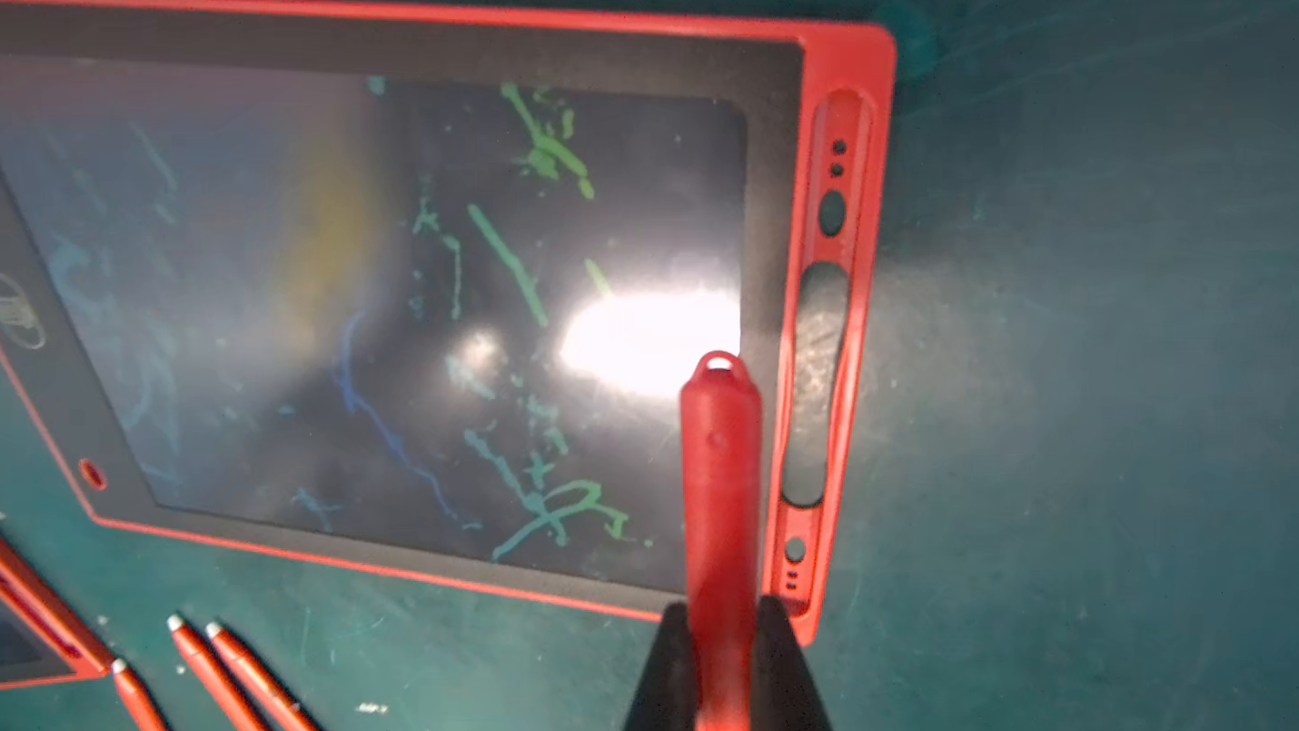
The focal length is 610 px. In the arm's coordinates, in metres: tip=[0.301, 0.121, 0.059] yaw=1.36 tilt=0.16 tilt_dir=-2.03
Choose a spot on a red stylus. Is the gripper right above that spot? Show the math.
Red stylus: at (720, 464)
Where the gripper would land: (714, 645)
Error right in the picture ≈ 0.000 m
Error up in the picture ≈ 0.033 m
Picture right, in the arm's axes = (cos(yaw), sin(yaw)) = (cos(1.36), sin(1.36)) = (0.209, 0.978)
Picture up, in the arm's axes = (-sin(yaw), cos(yaw)) = (-0.978, 0.209)
Move = error right × picture right + error up × picture up = 0.000 × (0.209, 0.978) + 0.033 × (-0.978, 0.209) = (-0.032, 0.007) m
Goal = tip + move = (0.301, 0.121) + (-0.032, 0.007) = (0.269, 0.128) m
Length of the move = √((-0.032)² + 0.007²) = 0.033 m
Lined up (within 0.02 m)? 0.033 ≥ 0.02, so no
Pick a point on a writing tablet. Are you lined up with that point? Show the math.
Writing tablet: at (829, 59)
Where the gripper would land: (714, 645)
Error right in the picture ≈ 0.011 m
Error up in the picture ≈ 0.077 m
Picture right, in the arm's axes = (cos(yaw), sin(yaw)) = (cos(1.36), sin(1.36)) = (0.209, 0.978)
Picture up, in the arm's axes = (-sin(yaw), cos(yaw)) = (-0.978, 0.209)
Move = error right × picture right + error up × picture up = 0.011 × (0.209, 0.978) + 0.077 × (-0.978, 0.209) = (-0.073, 0.027) m
Goal = tip + move = (0.301, 0.121) + (-0.073, 0.027) = (0.228, 0.148) m
Length of the move = √((-0.073)² + 0.027²) = 0.078 m
Lined up (within 0.02 m)? 0.078 ≥ 0.02, so no
